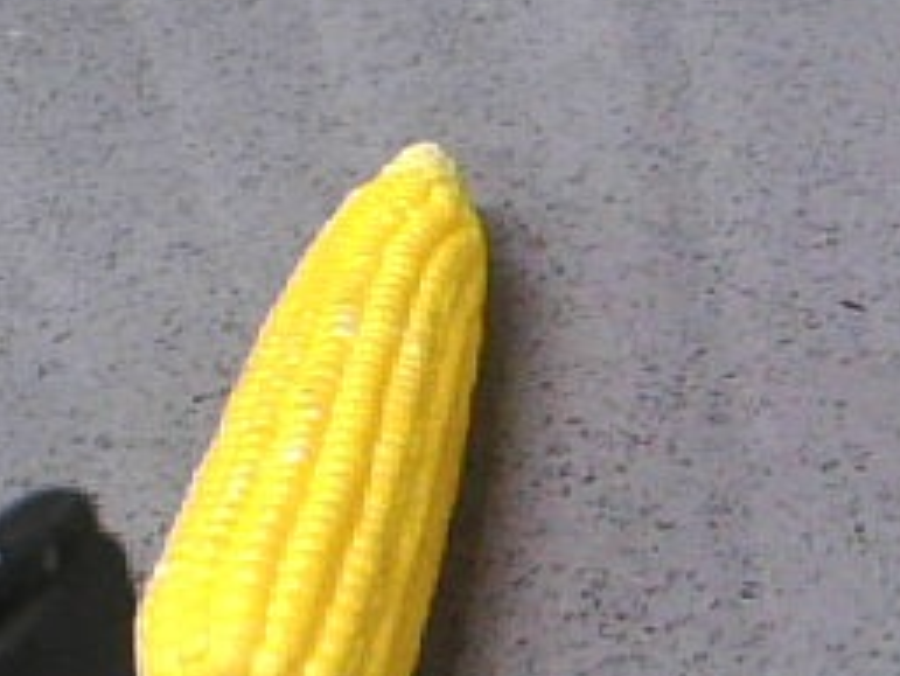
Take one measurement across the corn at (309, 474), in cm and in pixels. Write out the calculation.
Physical span: about 4.7 cm
Opposite edges: (212, 450), (450, 510)
Apparent span = sqrt((450 - 212)^2 + (510 - 450)^2) = 245 px
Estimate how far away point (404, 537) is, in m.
0.32
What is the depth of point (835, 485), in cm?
35.9
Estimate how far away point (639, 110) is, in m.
0.49
